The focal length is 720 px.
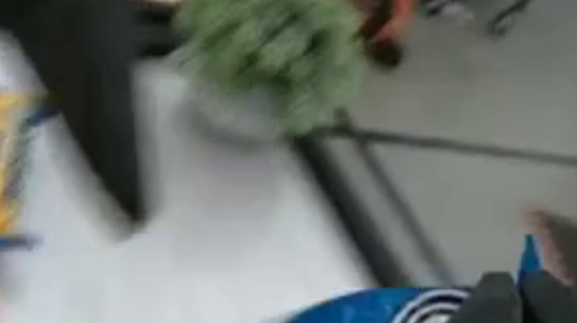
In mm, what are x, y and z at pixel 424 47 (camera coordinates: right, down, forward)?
(630, -522, 3267)

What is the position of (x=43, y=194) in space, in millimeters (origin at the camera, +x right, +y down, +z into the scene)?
(-142, 20, 471)

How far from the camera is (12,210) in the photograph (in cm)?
41.4

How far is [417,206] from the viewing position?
221.9 centimetres

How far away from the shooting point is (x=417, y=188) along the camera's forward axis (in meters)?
2.302

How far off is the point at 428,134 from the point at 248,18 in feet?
7.144

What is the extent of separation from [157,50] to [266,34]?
0.513 feet

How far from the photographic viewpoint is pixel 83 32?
6.19 inches

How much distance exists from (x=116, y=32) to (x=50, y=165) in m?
0.351

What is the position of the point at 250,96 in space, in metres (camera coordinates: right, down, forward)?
(-0.024, -0.046, 0.534)

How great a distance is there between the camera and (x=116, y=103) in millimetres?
158

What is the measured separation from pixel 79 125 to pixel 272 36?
0.355m

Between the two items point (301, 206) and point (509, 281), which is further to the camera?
point (301, 206)

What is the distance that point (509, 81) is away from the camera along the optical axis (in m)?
3.417

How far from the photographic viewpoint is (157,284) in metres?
0.450

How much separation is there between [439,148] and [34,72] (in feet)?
8.140

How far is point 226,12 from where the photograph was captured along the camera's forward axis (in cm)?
52.3

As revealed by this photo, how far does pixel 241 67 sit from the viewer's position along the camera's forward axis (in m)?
0.517
